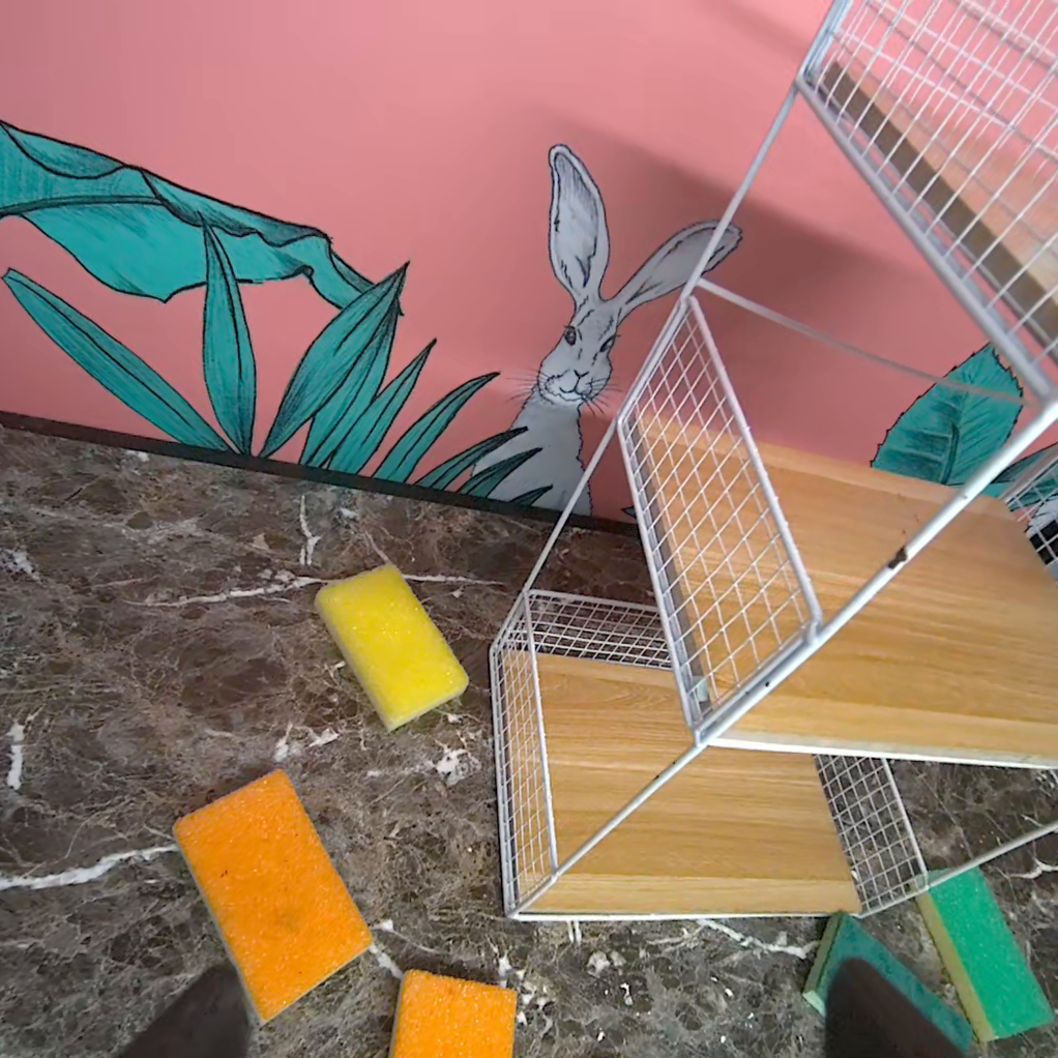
Please tell me how long the orange sponge at (292, 924) is. I need it in inches. A rough figure will do. Approx. 5in.
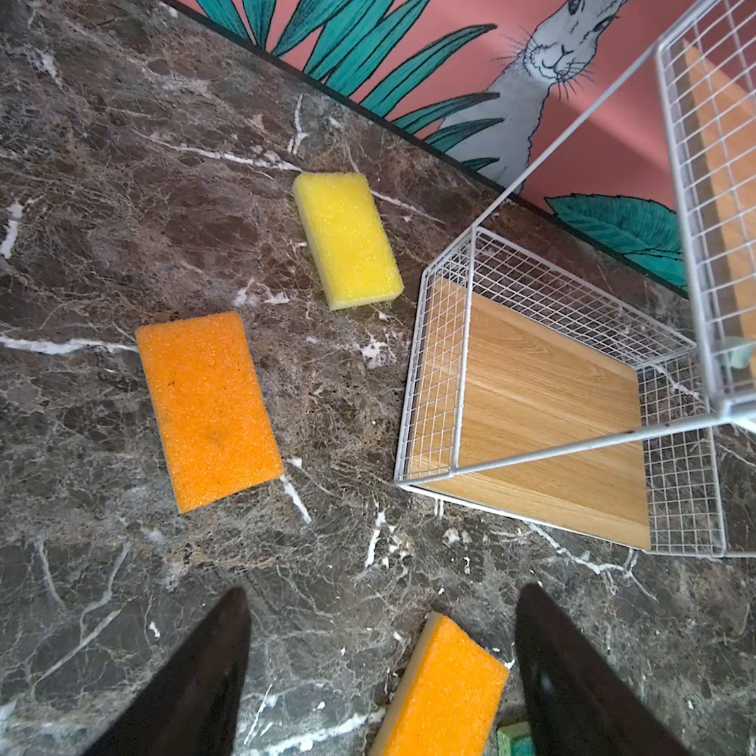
Please tell me how long the yellow sponge at (348, 240) is. I need it in inches. A rough figure will do. Approx. 5in.
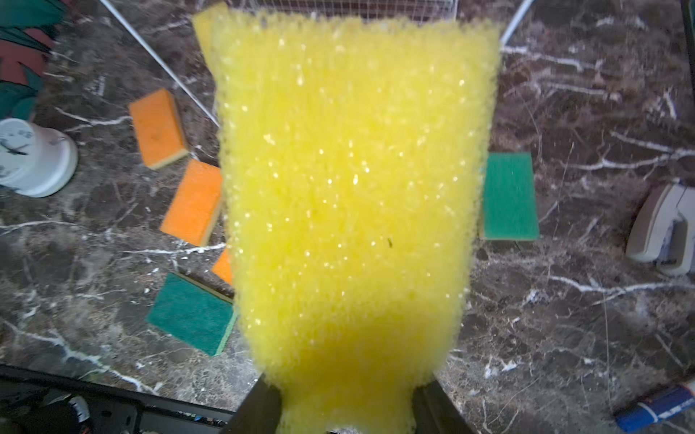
Please tell me how long the green sponge at (192, 311) is. I need it in inches. A rough figure will do. Approx. 5in.
